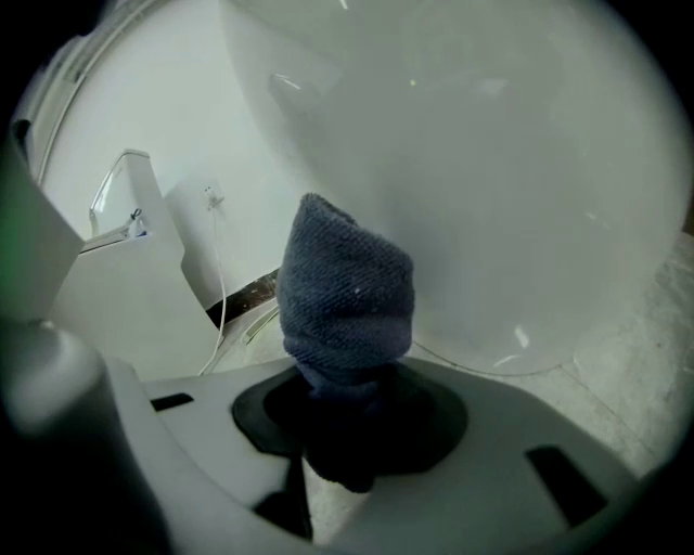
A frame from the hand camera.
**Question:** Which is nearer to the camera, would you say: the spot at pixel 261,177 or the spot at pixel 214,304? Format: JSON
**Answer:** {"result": "spot at pixel 261,177"}

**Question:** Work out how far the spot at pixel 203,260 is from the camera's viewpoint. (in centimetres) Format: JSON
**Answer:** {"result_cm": 47.7}

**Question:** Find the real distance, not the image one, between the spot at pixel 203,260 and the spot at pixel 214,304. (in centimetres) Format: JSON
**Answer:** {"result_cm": 17.6}

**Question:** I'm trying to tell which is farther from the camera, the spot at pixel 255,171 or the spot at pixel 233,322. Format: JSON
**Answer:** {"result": "spot at pixel 233,322"}

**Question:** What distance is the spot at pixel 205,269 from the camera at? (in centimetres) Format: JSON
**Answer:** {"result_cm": 48.8}

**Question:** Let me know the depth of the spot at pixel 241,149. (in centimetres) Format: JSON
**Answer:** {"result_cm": 39.3}

